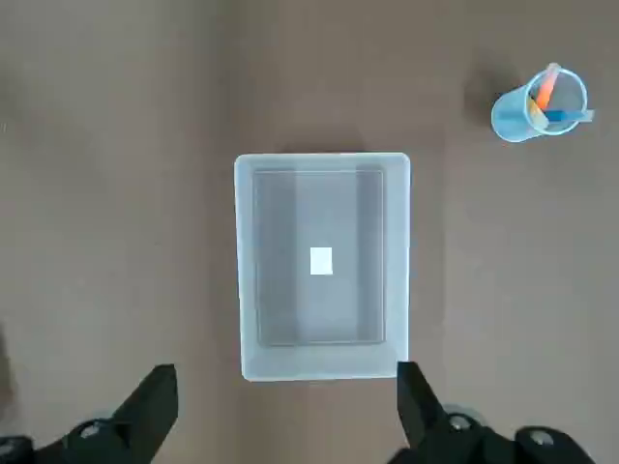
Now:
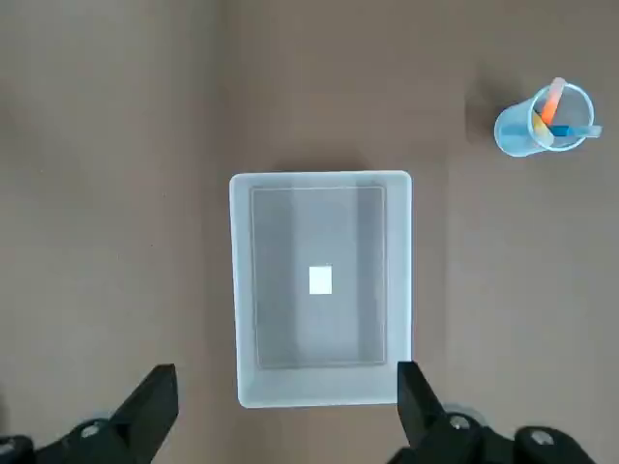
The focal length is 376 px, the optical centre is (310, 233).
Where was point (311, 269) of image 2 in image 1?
[313, 250]
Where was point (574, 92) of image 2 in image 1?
[568, 77]
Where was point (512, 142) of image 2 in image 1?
[508, 127]
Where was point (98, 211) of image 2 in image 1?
[106, 193]
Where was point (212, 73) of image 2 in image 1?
[216, 59]
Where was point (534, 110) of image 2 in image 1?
[529, 95]
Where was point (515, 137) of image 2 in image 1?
[511, 122]
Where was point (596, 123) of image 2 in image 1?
[589, 107]
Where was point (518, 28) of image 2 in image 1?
[516, 15]
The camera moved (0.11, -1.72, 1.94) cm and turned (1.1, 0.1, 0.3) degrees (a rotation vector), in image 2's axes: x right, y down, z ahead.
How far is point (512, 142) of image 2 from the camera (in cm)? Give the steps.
Same point in image 1: (508, 127)
Lens distortion: small
Without the rotation = (508, 127) rotated by (-1.1, -0.1, -0.3) degrees = (506, 134)
Disparity in y = 134 − 142 = -8 px, too small to triangulate
Depth by eye ≈ 55.4 cm
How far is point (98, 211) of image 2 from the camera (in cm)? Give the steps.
Same point in image 1: (106, 193)
Lens distortion: small
Without the rotation = (106, 193) rotated by (-1.1, -0.1, -0.3) degrees = (105, 201)
Disparity in y = 201 − 211 = -10 px
Pixels from centre = 201 − 233 = -32 px
Depth = (focal length × move down − pixels from centre × move ahead) / disparity = (376 × (-1.72) − (-32) × 1.94) / (-10) = (-646.72 − (-62.08)) / (-10) = -584.64 / (-10) = 58.5 cm
